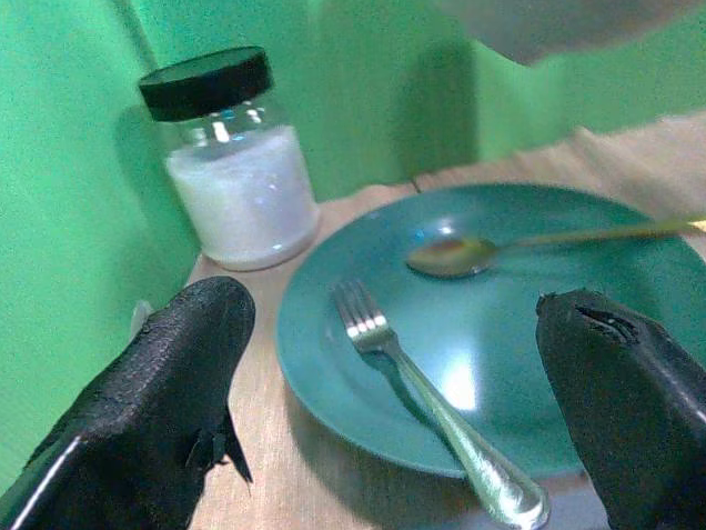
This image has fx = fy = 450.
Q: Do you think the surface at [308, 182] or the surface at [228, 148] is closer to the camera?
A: The surface at [228, 148].
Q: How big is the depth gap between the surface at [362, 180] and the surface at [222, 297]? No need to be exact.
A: 342 mm.
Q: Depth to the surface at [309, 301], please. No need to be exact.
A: 268 mm.
